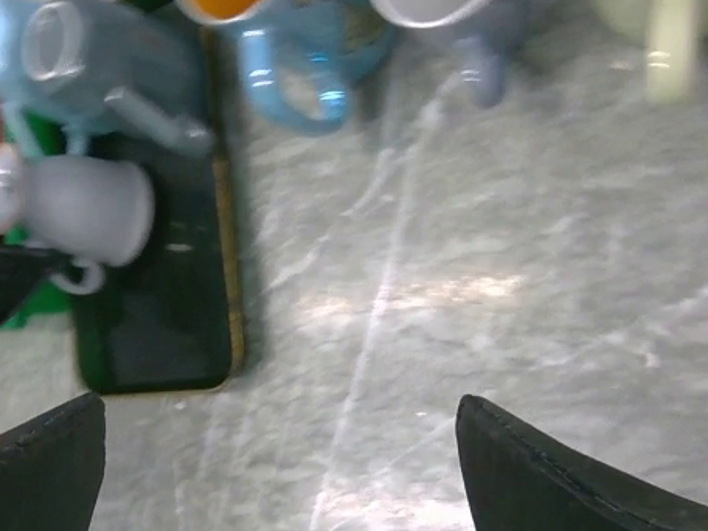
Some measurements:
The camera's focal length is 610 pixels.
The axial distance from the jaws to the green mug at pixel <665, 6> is 168 mm.
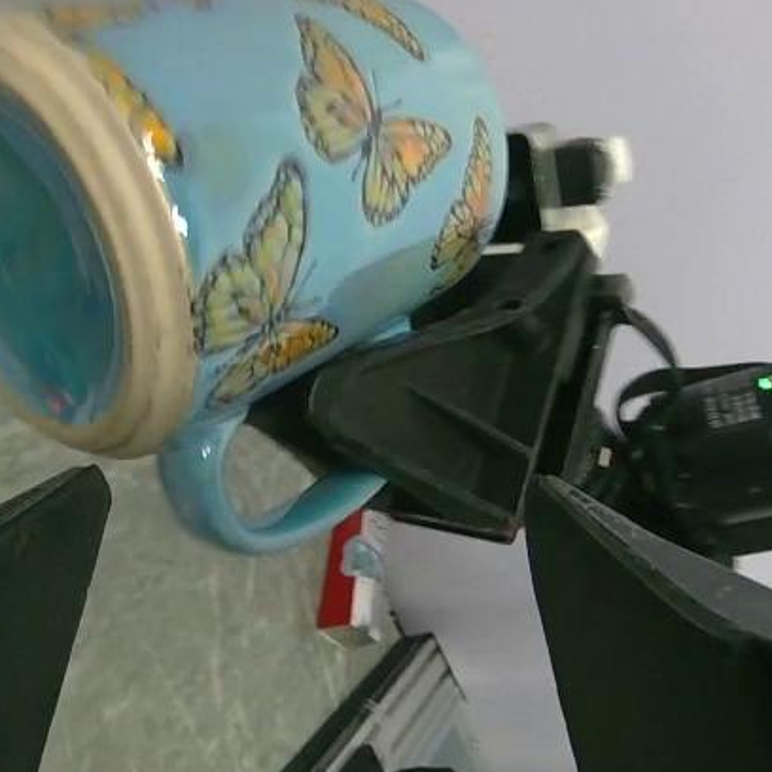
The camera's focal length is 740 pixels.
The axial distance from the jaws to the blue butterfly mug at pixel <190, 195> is 12 mm.
